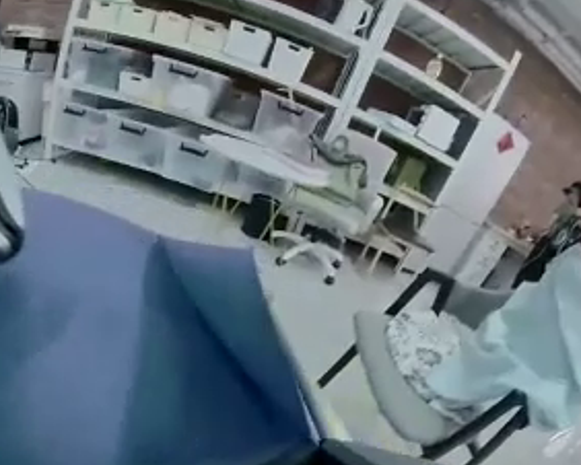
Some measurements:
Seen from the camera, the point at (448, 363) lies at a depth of 73 cm.
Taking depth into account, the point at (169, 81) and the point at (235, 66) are 45 cm apart.
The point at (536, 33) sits 225 cm from the camera.
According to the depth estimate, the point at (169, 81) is 192 cm from the camera.
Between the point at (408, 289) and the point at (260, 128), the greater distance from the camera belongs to the point at (260, 128).
